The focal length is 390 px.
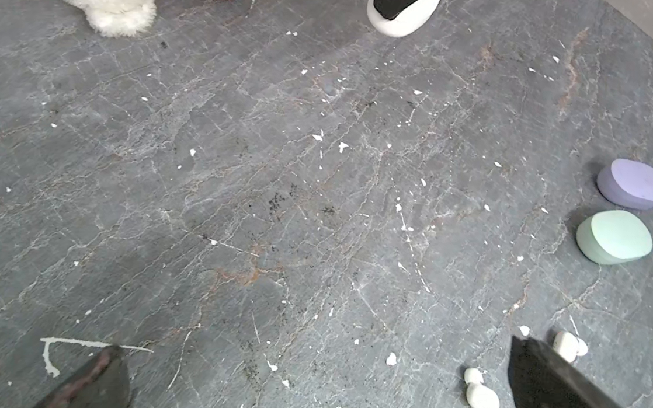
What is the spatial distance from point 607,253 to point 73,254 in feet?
1.385

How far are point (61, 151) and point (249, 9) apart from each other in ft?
0.756

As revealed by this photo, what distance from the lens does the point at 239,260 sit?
307mm

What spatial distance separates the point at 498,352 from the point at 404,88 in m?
0.243

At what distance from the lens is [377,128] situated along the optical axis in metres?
0.378

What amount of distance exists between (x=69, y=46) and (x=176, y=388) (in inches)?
11.78

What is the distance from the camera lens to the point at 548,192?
15.13 inches

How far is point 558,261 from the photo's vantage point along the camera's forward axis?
35.5cm

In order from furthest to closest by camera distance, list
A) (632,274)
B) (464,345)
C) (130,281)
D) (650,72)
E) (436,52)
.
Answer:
(650,72) > (436,52) > (632,274) > (464,345) > (130,281)

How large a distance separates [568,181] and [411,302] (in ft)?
0.702

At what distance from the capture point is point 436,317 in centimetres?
31.6

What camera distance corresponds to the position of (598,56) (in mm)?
490

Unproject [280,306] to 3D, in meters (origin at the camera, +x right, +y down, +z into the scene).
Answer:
(-0.034, 0.067, 0.299)

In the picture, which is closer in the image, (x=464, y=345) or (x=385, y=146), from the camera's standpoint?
(x=464, y=345)

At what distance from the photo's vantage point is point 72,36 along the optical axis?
1.172ft

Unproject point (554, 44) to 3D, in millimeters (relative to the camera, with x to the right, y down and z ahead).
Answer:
(295, -195, 484)

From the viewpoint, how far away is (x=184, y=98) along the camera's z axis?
1.158 ft

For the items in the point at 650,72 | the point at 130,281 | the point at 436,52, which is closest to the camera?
the point at 130,281

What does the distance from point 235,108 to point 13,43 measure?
212 mm

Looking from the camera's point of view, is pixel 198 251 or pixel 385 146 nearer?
pixel 198 251

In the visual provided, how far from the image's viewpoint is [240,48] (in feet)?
1.274

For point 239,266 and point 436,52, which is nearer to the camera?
point 239,266

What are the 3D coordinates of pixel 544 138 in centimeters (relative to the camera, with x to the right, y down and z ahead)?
(23.2, -6.8, 41.3)
